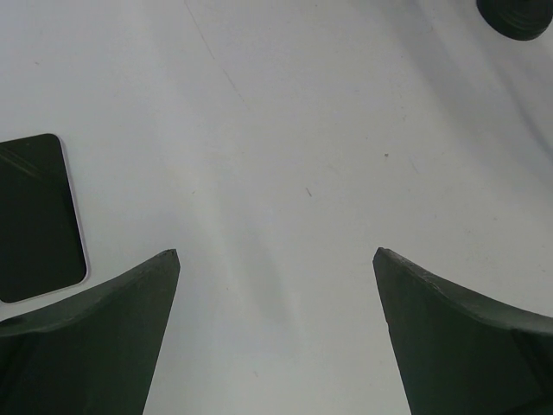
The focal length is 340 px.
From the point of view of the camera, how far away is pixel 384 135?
39.5 cm

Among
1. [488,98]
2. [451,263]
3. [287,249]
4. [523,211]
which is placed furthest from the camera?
[488,98]

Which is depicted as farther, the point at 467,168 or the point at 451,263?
the point at 467,168

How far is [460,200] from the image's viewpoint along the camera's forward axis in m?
0.388

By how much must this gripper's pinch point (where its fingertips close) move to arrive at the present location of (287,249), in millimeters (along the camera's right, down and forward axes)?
(10, 21, 187)

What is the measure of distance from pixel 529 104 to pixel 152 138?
48.1 centimetres

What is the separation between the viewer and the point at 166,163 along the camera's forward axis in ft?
1.114

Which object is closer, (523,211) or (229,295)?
(229,295)

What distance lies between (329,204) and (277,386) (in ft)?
0.595

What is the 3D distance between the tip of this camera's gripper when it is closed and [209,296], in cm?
18.4

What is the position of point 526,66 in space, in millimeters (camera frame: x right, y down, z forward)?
(346, -201, 467)

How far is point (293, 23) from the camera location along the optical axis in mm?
418

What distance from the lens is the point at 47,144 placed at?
0.319 metres

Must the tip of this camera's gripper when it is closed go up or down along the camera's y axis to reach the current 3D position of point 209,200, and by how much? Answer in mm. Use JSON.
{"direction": "up", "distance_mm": 28}

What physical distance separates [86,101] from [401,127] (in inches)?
13.72

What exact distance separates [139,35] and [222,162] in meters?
0.178

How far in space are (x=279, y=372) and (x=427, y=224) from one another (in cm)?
22.0

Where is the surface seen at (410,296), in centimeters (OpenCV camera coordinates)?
(4.2, 2.8, 10.7)

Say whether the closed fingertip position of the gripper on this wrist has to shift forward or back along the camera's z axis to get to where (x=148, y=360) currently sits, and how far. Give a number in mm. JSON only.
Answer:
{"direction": "back", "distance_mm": 35}

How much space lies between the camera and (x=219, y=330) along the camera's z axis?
30.5 centimetres

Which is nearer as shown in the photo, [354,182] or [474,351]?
[474,351]

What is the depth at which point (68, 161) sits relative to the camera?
0.323m

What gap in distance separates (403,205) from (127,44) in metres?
0.354

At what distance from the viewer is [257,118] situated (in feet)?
1.220

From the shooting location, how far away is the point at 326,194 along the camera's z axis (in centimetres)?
36.1

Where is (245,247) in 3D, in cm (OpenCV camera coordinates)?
(-3.3, 3.6, 33.0)

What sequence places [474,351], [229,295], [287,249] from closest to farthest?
[474,351] < [229,295] < [287,249]
